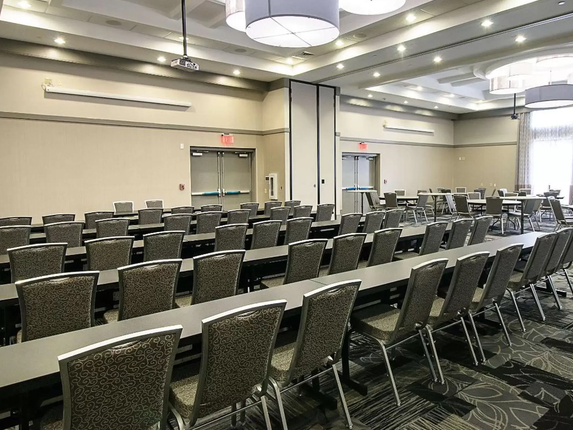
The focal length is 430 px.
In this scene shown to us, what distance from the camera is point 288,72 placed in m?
11.3

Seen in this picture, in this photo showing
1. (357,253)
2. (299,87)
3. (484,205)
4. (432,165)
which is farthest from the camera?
(432,165)

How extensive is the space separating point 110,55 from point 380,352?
8.89 m

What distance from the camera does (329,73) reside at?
36.6 ft

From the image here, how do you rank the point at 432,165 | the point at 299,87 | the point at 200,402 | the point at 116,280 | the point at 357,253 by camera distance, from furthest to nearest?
the point at 432,165
the point at 299,87
the point at 357,253
the point at 116,280
the point at 200,402

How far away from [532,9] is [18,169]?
10000 millimetres

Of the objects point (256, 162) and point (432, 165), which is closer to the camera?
point (256, 162)

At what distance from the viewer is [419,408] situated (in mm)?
2873

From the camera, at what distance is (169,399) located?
7.16ft

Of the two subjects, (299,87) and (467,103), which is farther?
(467,103)

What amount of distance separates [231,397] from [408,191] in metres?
16.1

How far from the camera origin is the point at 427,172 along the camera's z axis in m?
18.0

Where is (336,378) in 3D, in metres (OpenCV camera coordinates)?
(0.31, 1.02, 2.62)

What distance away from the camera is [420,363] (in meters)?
3.54

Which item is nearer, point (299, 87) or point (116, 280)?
point (116, 280)

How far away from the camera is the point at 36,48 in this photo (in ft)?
29.2

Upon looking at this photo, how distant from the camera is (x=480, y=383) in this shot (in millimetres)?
3192

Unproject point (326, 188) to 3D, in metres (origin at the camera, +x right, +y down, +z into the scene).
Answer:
(1.23, -0.78, 12.89)

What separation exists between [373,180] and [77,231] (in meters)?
12.3

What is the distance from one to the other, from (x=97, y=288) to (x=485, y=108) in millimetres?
17362

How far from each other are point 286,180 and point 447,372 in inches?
346

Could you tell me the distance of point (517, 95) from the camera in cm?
1521

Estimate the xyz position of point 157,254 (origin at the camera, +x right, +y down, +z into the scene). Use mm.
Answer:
(-1359, 423, 4624)
